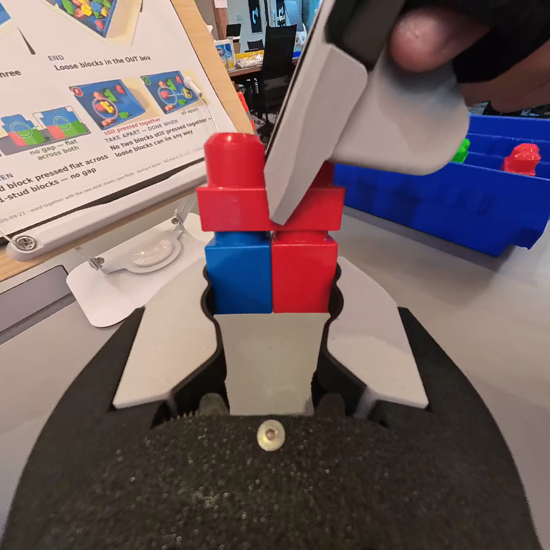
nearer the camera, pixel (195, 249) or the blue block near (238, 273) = The blue block near (238, 273).
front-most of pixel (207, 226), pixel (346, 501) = Pixel (346, 501).
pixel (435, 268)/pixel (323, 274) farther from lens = Pixel (435, 268).
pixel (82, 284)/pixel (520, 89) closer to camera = Pixel (520, 89).
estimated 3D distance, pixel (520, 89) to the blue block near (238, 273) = 14 cm.
